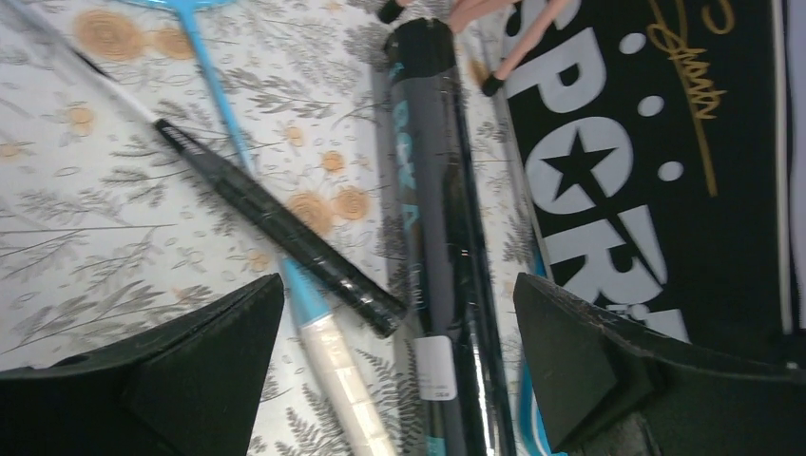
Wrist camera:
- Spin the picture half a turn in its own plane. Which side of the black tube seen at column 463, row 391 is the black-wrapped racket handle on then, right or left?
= right
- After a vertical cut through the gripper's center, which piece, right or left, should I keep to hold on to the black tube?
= right
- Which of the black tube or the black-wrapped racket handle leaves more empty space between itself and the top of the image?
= the black tube
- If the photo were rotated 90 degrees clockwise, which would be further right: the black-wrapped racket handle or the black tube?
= the black-wrapped racket handle
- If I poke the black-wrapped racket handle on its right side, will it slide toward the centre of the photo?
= no
